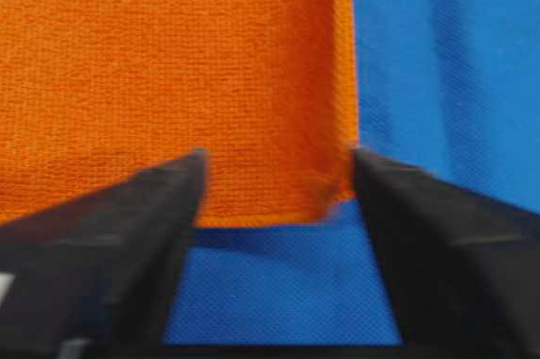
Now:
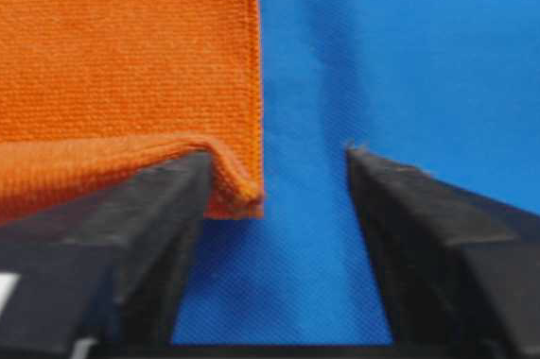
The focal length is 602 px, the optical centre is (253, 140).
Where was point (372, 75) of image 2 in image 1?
out of view
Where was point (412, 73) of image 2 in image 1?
out of view
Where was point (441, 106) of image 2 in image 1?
out of view
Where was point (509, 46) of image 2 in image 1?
out of view
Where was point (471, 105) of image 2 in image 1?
out of view
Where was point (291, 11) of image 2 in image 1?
out of view
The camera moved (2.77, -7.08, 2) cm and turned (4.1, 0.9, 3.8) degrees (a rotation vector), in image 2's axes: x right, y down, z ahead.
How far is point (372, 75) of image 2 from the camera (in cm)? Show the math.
Same point in image 1: out of view, so can't triangulate
Estimated depth: about 21.4 cm
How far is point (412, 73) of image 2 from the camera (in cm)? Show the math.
Same point in image 1: out of view, so can't triangulate
Estimated depth: about 21.5 cm
